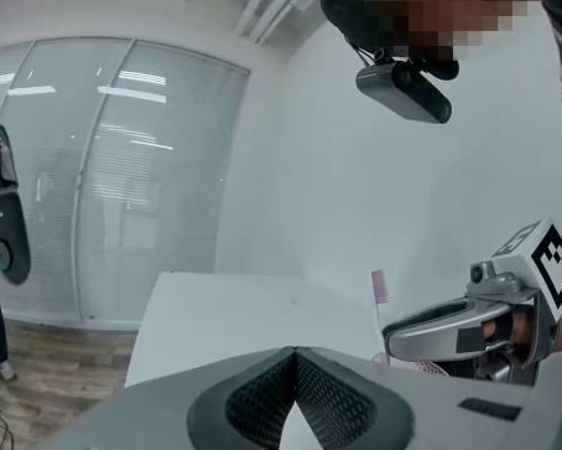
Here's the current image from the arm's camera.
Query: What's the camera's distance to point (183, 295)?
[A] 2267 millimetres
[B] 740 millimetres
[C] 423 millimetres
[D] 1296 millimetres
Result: [C] 423 millimetres
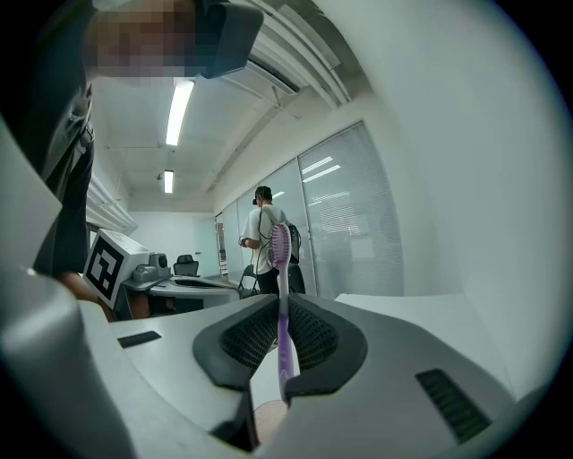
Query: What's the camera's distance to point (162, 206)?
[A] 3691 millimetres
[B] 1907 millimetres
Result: [A] 3691 millimetres
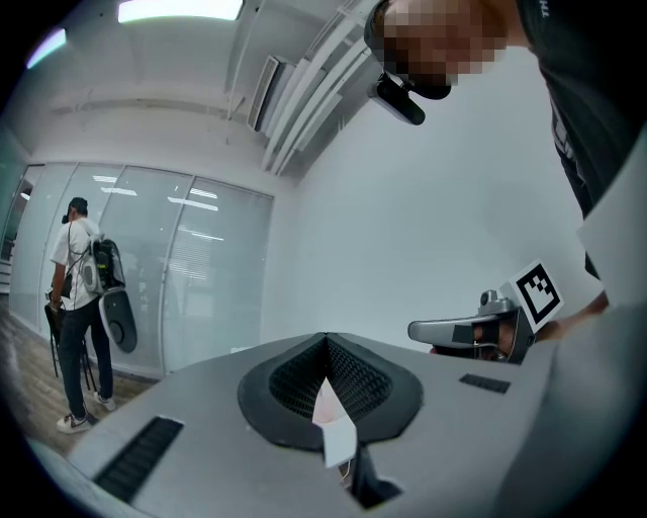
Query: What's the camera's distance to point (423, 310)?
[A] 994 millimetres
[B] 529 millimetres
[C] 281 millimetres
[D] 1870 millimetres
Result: [B] 529 millimetres
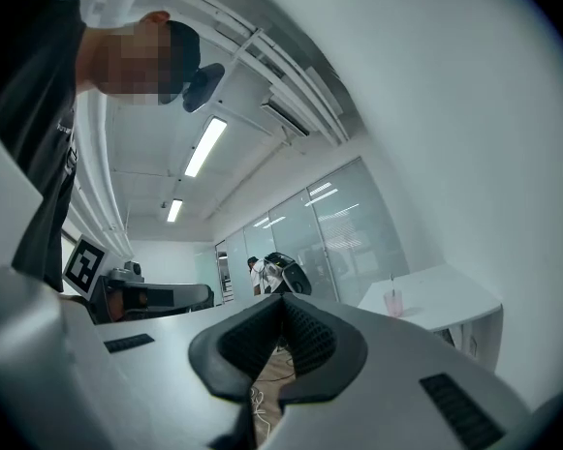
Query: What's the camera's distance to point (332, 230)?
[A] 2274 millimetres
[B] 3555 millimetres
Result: [A] 2274 millimetres
